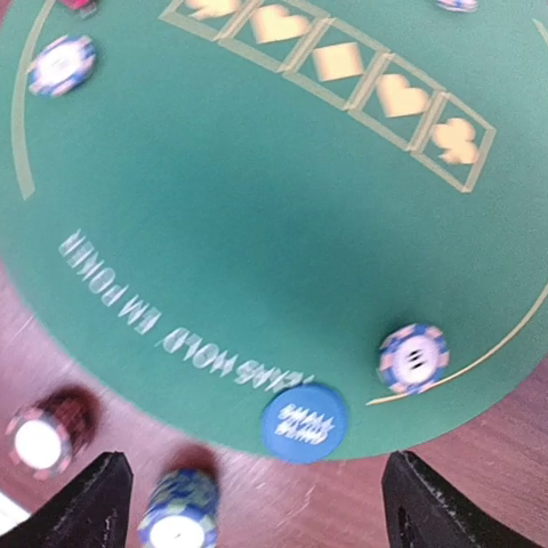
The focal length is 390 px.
Operator: Is the blue-and-white chip at (61, 67) higher or lower than the gripper's aim point in the wrist camera, and by what distance? In centimeters, please.
Robot: Up by 12.3 cm
Operator: Are the gripper and the blue button aligned to within 4 cm?
Robot: Nope
Operator: how much to nudge the hand left or right for the blue-and-white chip at (61, 67)
In centimeters, please.
Robot: Left by 11.8 cm
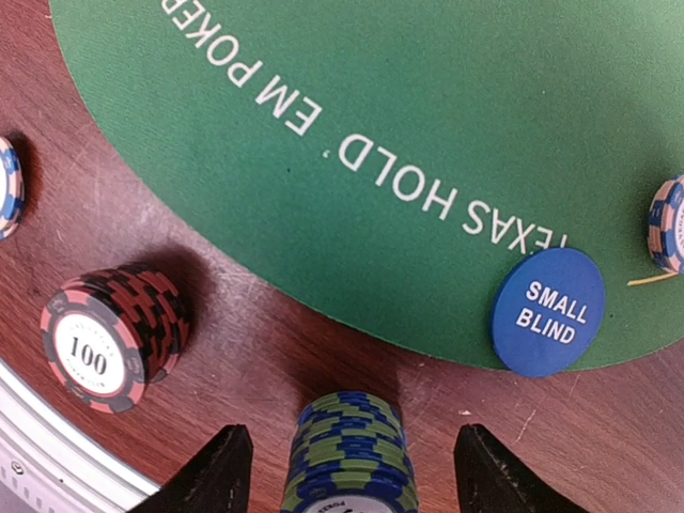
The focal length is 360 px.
Operator: Is the blue button higher or lower than the gripper's aim point in the wrist camera, and by what distance? In centimeters, please.
Robot: Up by 2.7 cm
Operator: how much to nudge the hand left or right for the blue button
In centimeters, please.
Robot: Right by 6.8 cm
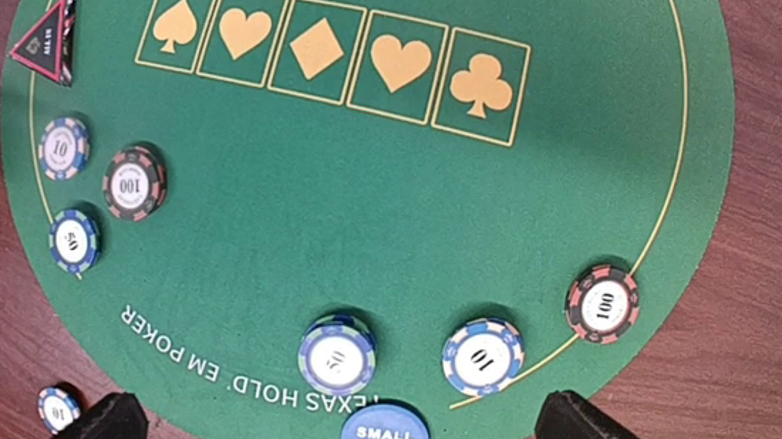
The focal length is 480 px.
Operator: Is the red triangular marker higher or lower than the gripper's aim point in the wrist camera, and by what distance? In centimeters, please.
Robot: Up by 5.0 cm
Operator: how much to nudge the hand left or right for the red triangular marker
In centimeters, please.
Robot: Left by 19.8 cm
